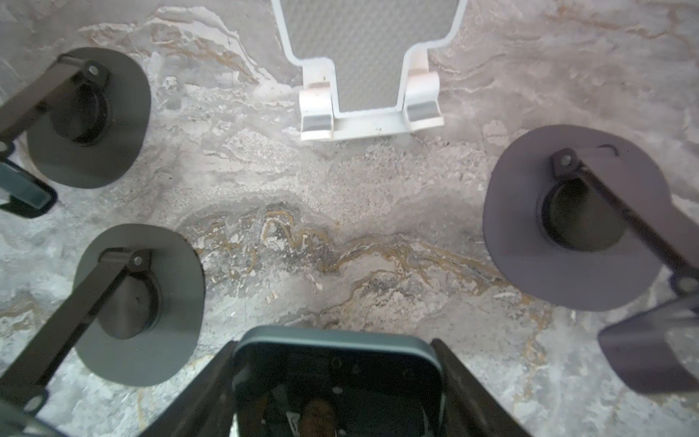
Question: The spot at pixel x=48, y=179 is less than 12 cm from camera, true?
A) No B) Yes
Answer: A)

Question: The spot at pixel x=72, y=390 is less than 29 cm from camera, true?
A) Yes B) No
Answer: A)

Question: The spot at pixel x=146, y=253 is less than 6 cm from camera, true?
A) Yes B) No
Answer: B)

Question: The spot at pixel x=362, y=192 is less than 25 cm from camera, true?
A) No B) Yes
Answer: B)

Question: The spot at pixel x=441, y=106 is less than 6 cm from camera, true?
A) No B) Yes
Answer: A)

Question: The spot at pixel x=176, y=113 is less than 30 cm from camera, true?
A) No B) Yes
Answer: B)

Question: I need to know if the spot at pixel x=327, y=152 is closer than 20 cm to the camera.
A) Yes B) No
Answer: A)

